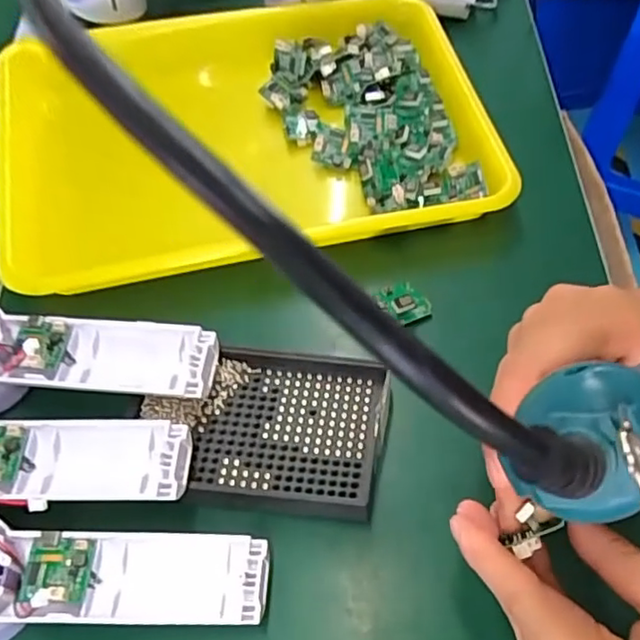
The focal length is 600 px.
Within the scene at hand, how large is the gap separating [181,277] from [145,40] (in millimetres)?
219

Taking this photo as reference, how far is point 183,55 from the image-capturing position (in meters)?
0.551

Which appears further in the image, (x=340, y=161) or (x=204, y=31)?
(x=204, y=31)

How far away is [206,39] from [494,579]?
48.2 centimetres

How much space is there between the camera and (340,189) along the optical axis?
47.6 centimetres

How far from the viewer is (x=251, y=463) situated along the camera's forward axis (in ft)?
1.072

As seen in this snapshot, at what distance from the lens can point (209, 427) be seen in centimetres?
34.2

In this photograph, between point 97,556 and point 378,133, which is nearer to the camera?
point 97,556

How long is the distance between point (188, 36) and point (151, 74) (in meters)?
0.041

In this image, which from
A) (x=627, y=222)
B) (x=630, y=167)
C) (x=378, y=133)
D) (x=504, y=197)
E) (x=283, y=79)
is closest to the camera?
(x=504, y=197)

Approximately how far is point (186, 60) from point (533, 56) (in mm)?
299

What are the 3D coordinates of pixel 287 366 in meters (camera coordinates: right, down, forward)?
(-0.016, 0.032, 0.359)

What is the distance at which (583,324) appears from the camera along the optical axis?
21.2 cm

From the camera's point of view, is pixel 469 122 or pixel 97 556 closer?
pixel 97 556

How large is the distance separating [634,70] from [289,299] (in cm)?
102.4

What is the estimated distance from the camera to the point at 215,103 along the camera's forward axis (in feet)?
1.857

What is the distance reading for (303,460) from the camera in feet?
1.066

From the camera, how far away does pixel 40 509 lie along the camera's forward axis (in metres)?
0.298

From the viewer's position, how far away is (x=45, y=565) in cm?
28.6

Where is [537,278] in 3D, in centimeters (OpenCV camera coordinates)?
(15.5, -2.4, 42.2)

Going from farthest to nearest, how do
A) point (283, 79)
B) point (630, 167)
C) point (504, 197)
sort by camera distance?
point (630, 167)
point (283, 79)
point (504, 197)

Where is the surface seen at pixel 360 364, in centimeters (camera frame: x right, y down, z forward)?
(2.6, 3.0, 35.2)
